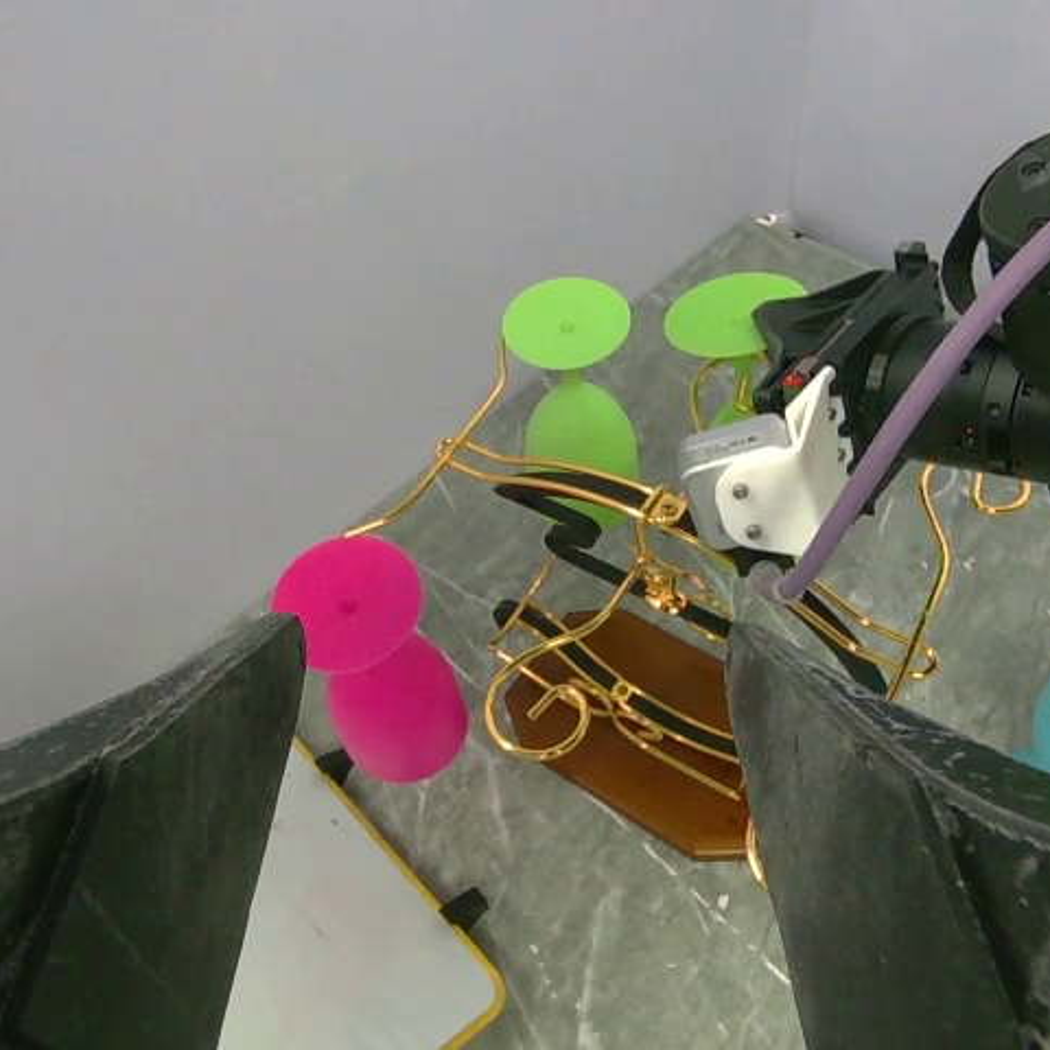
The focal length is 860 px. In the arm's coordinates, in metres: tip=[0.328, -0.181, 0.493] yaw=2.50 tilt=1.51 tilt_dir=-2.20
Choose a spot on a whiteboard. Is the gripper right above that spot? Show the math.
Whiteboard: at (355, 963)
Going straight down, the gripper lands at: (647, 1020)
Gap right in the picture ≈ -0.170 m
Gap up in the picture ≈ 0.023 m
Picture right, in the arm's axes = (cos(yaw), sin(yaw)) = (cos(2.50), sin(2.50)) = (-0.801, 0.598)
Picture up, in the arm's axes = (-sin(yaw), cos(yaw)) = (-0.598, -0.801)
Move = gap right × picture right + gap up × picture up = -0.170 × (-0.801, 0.598) + 0.023 × (-0.598, -0.801) = (0.122, -0.120) m
New position = tip + move = (0.328, -0.181) + (0.122, -0.120) = (0.450, -0.301) m
Length of the move = √(0.122² + (-0.120)²) = 0.171 m
Lined up (within 0.02 m)? 0.171 ≥ 0.02, so no
